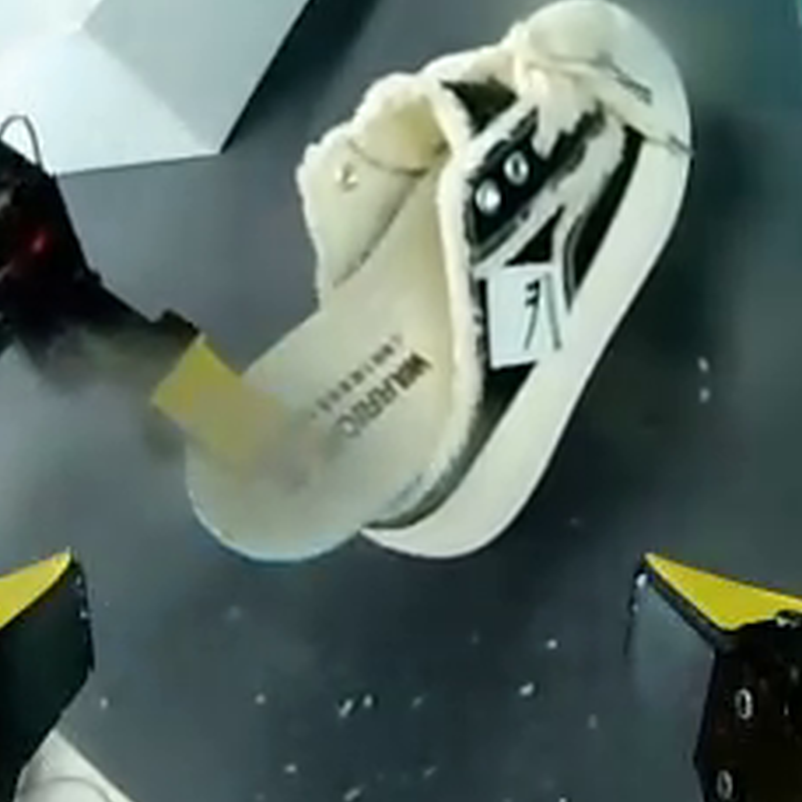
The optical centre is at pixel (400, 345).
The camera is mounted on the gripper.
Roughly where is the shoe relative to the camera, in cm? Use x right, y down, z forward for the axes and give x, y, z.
(4.2, -4.0, 23.7)
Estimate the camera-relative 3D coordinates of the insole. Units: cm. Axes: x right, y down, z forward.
(-0.3, 2.0, 24.4)
